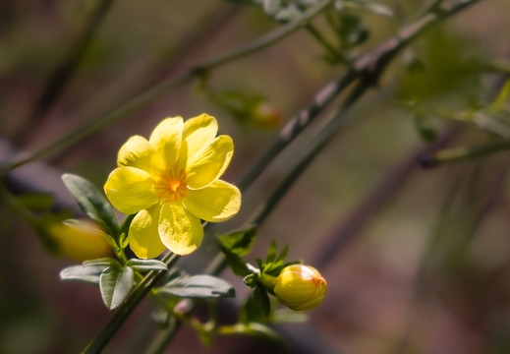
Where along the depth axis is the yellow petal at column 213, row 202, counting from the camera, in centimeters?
22.1 cm.
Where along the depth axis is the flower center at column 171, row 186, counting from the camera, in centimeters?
23.3 cm.
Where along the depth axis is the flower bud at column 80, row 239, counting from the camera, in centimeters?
24.9 cm.
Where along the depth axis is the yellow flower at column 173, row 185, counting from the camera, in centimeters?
23.2 cm.
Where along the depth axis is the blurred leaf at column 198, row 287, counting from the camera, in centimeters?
21.9 cm.
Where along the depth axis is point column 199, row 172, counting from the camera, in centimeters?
22.8 cm.
